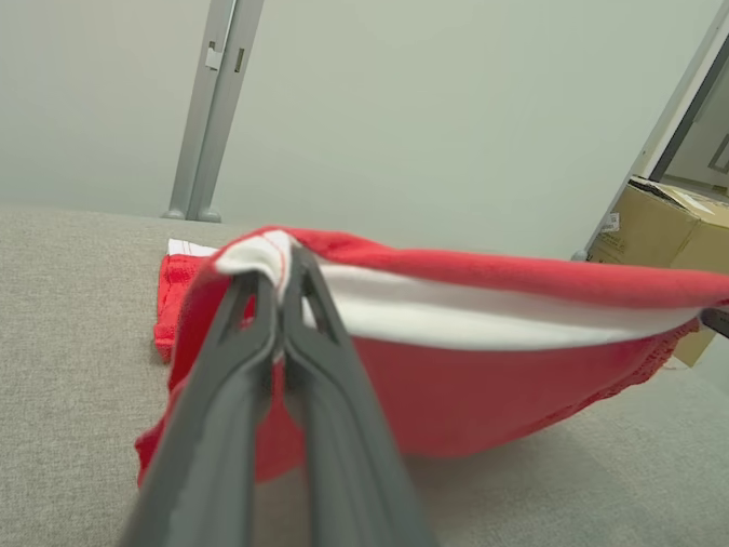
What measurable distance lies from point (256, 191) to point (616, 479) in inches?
22.89

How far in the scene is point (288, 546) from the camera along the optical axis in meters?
0.226

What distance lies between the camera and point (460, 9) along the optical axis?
29.98 inches

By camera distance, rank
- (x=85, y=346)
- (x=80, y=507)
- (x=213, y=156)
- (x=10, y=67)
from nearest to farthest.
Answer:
1. (x=80, y=507)
2. (x=85, y=346)
3. (x=10, y=67)
4. (x=213, y=156)

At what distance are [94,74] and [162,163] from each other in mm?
153

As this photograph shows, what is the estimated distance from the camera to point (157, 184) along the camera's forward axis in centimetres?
69.1

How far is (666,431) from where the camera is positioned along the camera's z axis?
429 millimetres

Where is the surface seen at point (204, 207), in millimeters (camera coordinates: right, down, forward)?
(-233, -97, 746)

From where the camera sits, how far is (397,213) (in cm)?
91.5

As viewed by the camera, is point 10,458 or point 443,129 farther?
point 443,129

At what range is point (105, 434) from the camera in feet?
0.744

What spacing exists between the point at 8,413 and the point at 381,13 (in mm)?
678

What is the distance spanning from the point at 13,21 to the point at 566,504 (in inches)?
25.01

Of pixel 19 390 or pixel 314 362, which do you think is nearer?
pixel 314 362

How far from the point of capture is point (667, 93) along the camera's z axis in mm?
1034

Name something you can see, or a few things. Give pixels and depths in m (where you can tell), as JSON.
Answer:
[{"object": "cardboard box", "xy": [687, 243], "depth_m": 1.072}, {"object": "red shorts", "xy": [466, 394]}]

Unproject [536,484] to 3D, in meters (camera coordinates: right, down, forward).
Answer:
(0.093, 0.117, 0.320)

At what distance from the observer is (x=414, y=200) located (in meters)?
0.914
